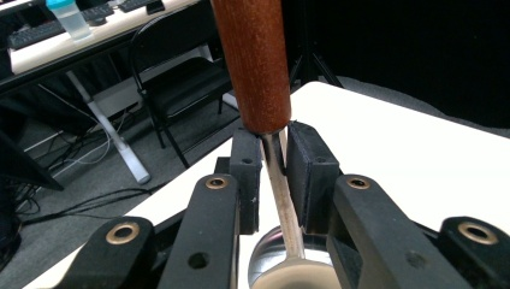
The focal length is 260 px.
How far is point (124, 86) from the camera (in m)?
1.42
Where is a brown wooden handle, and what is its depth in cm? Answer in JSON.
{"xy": [248, 18], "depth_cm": 7.5}
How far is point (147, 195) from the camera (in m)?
1.29
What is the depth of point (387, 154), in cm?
41.9
